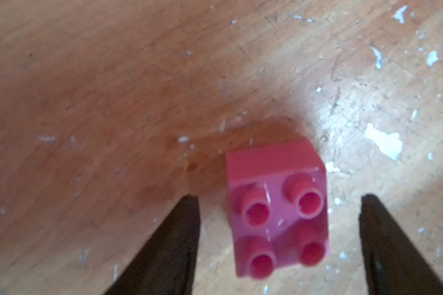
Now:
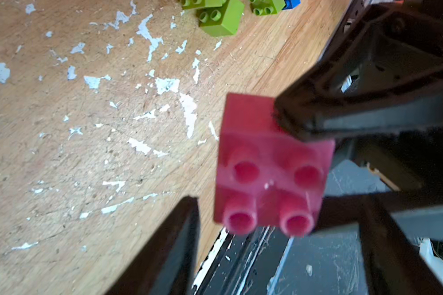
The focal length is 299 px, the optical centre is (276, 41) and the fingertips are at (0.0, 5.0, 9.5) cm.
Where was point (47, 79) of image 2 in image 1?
[437, 158]
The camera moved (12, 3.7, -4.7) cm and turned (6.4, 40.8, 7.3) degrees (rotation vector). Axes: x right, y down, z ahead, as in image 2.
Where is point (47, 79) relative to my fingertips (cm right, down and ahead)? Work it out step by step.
In image 1: (437, 158)
Lens distortion: small
With the camera's turn undone = (437, 158) rotated by (-6.4, -40.8, -7.3) degrees = (226, 176)
Disparity in x = 226 − 47 = 179 px
Pixels from centre = 226 − 276 = -50 px
Depth = (focal length × move right − pixels from centre × move ahead) / disparity = (299 × 12 − (-50) × (-4.7)) / 179 = (3588 − 235) / 179 = 3353 / 179 = 18.7 cm
Right of the camera = (x − centre x) × depth / focal length = (47 − 276) × 18.7 / 299 = -14.3 cm
Down from the camera = (y − centre y) × depth / focal length = (79 − 41) × 18.7 / 299 = 2.4 cm
Offset = (right, down, depth) − fingertips = (-14.3, 2.4, 18.7) − (0.0, 5.0, 9.5) = (-14.3, -2.6, 9.2) cm
If I closed now, would that point be between the fingertips? no
